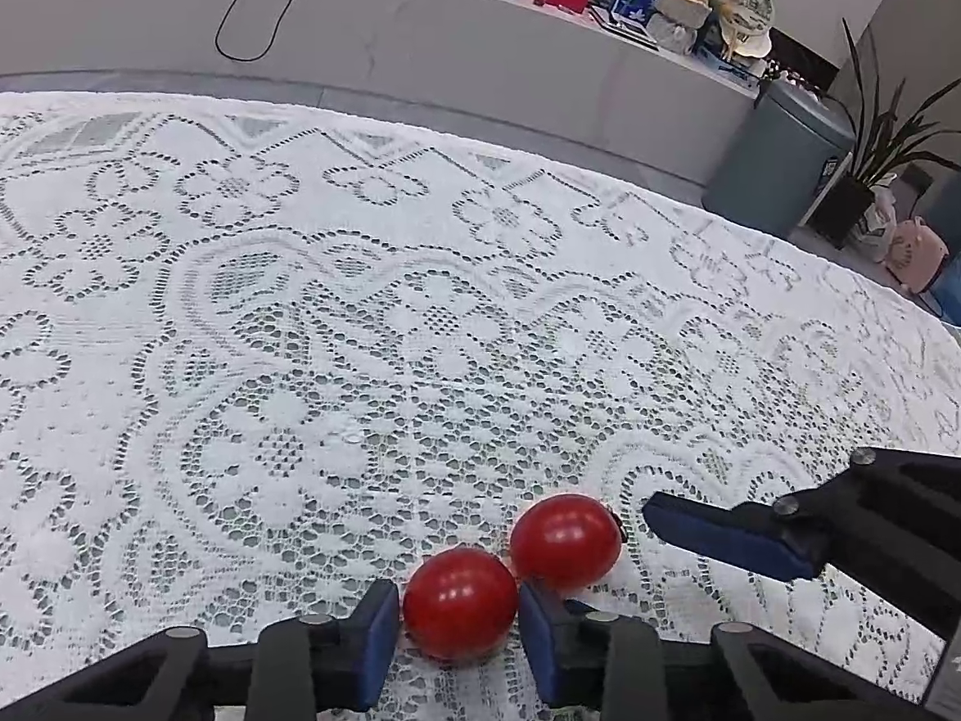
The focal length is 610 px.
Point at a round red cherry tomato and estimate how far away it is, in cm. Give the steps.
Pixel: (458, 604)
Endpoints: (460, 547), (460, 660)
Span in pixels = 660 - 547 = 113 px
Actual span ≈ 3.1 cm
Distance = focal length * actual span / span in pixels = 610 * 3.1 / 113 = 16.7 cm
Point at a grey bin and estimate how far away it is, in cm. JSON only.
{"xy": [795, 139], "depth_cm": 111.1}
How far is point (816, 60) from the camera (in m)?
1.328
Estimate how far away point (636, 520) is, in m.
0.218
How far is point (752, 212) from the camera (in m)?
1.297
